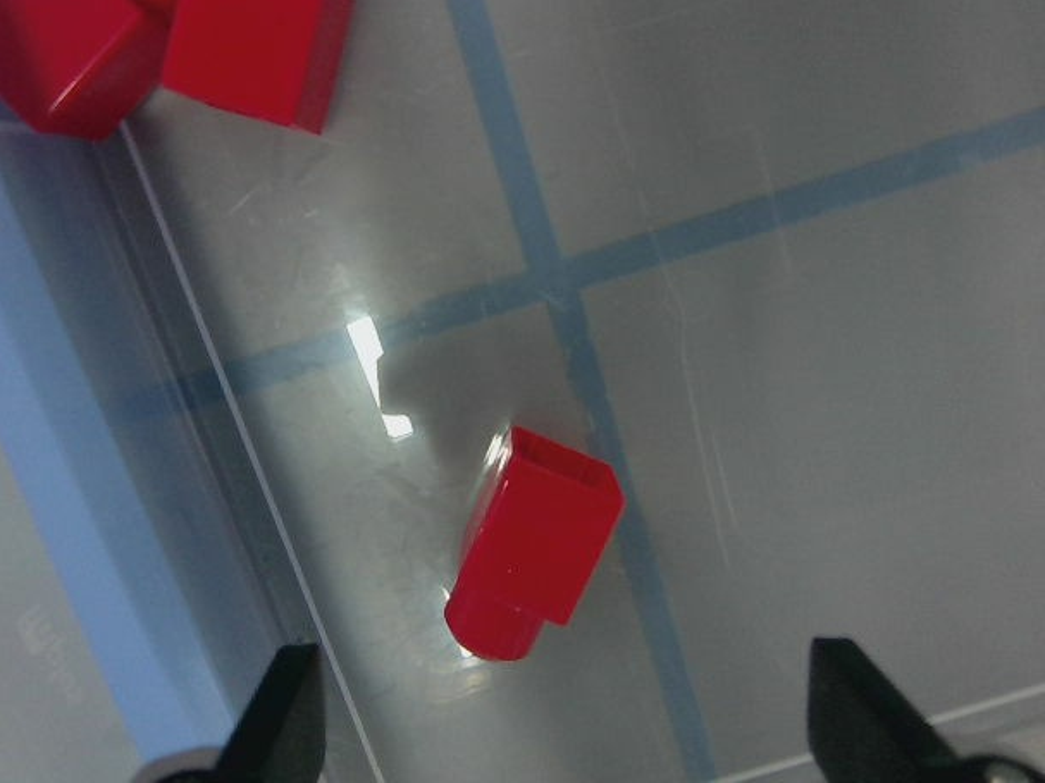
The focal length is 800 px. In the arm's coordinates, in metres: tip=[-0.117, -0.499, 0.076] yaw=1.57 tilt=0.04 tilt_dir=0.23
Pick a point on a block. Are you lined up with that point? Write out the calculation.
Block: at (537, 551)
Spot straight below the gripper: (546, 571)
Error right in the image ≈ -0.002 m
Error up in the image ≈ 0.005 m
Image right, in the arm's axes = (cos(yaw), sin(yaw)) = (cos(1.57), sin(1.57)) = (0.001, 1.000)
Image up, in the arm's axes = (-sin(yaw), cos(yaw)) = (-1.000, 0.001)
Move = error right · image right + error up · image up = -0.002 · (0.001, 1.000) + 0.005 · (-1.000, 0.001) = (-0.005, -0.002) m
Goal = tip + move = (-0.117, -0.499) + (-0.005, -0.002) = (-0.122, -0.501) m
Length of the move = √((-0.005)² + (-0.002)²) = 0.005 m
Lined up (within 0.02 m)? 0.005 < 0.02, so yes
